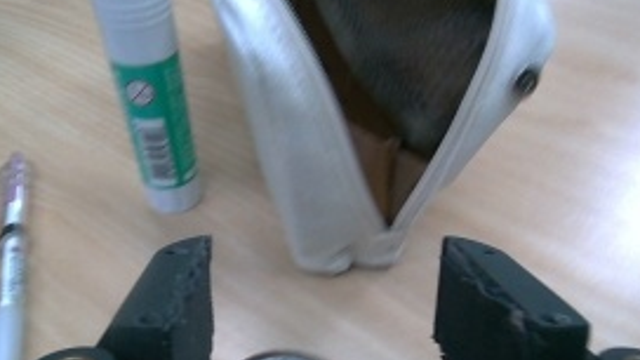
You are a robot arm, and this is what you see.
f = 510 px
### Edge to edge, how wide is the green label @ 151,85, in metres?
I'd estimate 0.022m.

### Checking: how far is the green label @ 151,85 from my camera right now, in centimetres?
17.8cm from the camera.

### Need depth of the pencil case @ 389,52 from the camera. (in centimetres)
19.0cm.

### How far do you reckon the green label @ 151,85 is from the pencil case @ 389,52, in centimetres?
About 8.8cm, straight-line.

